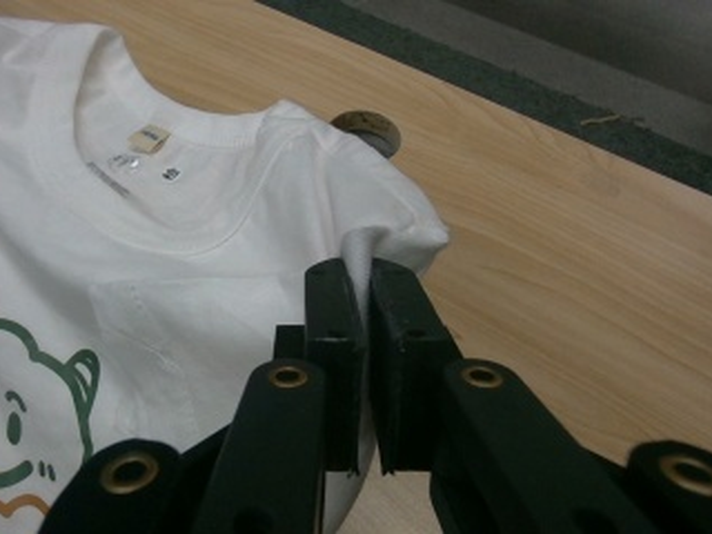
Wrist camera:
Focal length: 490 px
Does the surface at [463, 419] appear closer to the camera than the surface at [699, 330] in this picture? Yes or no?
yes
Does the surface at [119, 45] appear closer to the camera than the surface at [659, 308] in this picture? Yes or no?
yes
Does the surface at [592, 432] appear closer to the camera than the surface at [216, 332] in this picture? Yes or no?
no
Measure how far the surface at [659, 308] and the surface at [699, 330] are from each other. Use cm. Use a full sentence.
The distance separating the surface at [659, 308] and the surface at [699, 330] is roughly 2.1cm.
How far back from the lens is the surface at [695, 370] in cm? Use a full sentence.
In camera coordinates, the surface at [695, 370] has a depth of 25.9cm.
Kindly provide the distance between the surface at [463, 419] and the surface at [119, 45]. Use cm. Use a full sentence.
A straight line from the surface at [463, 419] to the surface at [119, 45] would be 22.5cm long.
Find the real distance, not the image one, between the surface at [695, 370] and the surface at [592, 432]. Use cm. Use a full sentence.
The segment joining the surface at [695, 370] and the surface at [592, 432] has a length of 7.0cm.
